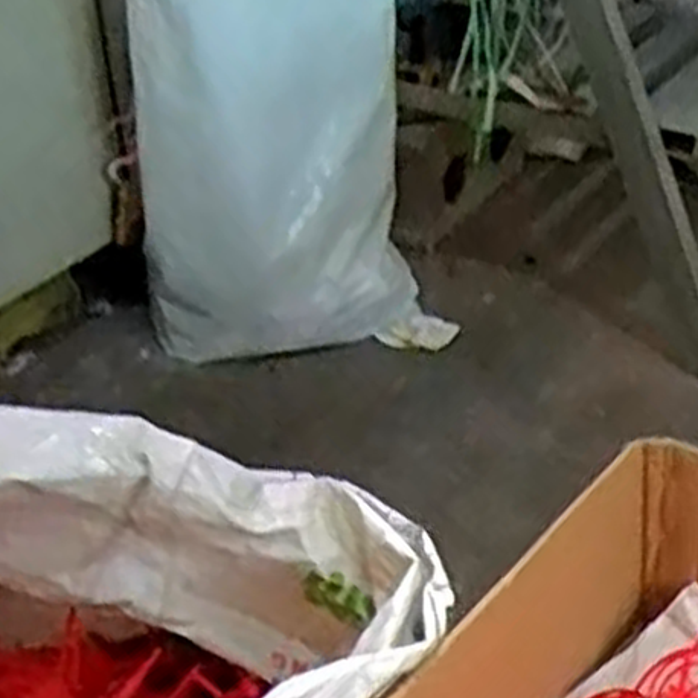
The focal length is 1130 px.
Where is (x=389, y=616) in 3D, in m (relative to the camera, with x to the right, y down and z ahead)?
(0.027, 0.180, 0.746)

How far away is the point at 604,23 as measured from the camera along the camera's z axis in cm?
136.9

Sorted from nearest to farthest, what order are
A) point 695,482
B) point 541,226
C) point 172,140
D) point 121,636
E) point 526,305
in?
1. point 695,482
2. point 121,636
3. point 172,140
4. point 526,305
5. point 541,226

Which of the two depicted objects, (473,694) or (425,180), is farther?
(425,180)

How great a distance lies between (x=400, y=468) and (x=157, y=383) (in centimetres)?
38.1

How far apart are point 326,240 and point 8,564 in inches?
25.80

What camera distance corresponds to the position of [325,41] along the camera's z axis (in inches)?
54.75

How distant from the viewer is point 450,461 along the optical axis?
1.343 metres

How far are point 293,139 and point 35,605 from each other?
2.114 ft

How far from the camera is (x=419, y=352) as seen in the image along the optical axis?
1.470 metres

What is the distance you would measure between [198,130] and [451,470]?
0.507 metres

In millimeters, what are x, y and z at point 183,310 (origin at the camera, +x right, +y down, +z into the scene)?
(-214, -49, 1495)

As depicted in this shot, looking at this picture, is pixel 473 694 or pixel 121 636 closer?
pixel 473 694

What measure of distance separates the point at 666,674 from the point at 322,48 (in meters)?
0.860

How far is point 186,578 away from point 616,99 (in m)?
0.849

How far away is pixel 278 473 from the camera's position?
0.856 metres

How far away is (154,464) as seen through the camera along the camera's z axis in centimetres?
81.7

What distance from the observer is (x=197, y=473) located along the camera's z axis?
0.801m

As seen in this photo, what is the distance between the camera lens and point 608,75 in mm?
1394

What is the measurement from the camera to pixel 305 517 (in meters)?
0.820

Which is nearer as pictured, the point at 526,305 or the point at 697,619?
the point at 697,619

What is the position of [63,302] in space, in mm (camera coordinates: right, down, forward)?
(-372, -59, 1515)

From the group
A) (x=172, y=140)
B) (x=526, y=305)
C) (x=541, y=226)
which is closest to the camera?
(x=172, y=140)
